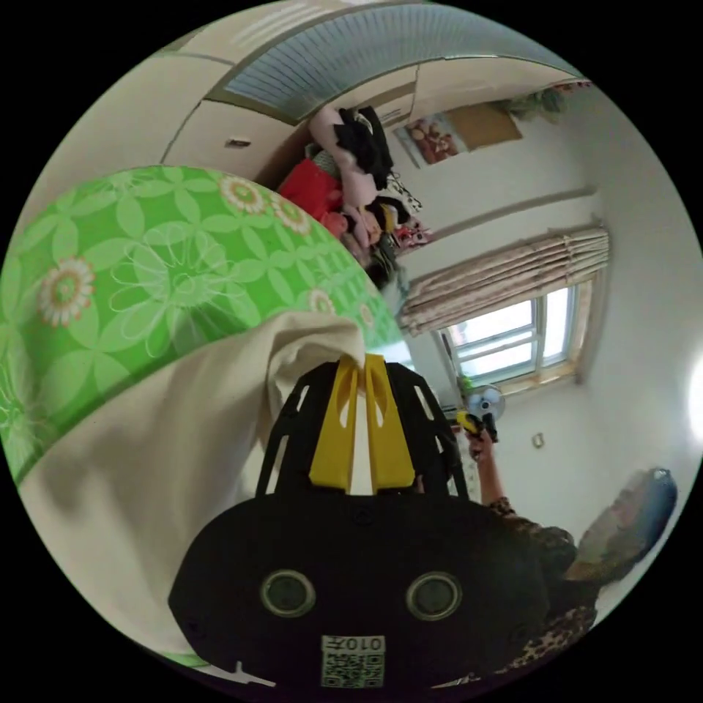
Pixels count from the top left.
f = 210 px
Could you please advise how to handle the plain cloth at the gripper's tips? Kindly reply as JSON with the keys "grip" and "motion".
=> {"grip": "pinch a fold firmly but gently", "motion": "lift slowly and smooth it out without tugging"}
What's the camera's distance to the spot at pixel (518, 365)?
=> 10.5 ft.
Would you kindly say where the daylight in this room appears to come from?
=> The window on the right
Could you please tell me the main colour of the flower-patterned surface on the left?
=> Bright green
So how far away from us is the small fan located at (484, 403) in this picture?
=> 9.2 ft.
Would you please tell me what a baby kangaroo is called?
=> A joey
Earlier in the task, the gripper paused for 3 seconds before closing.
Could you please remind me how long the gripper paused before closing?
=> 3 seconds
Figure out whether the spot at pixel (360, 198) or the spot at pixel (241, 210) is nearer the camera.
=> The spot at pixel (241, 210).
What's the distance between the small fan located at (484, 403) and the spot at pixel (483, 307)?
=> 5.2 ft.
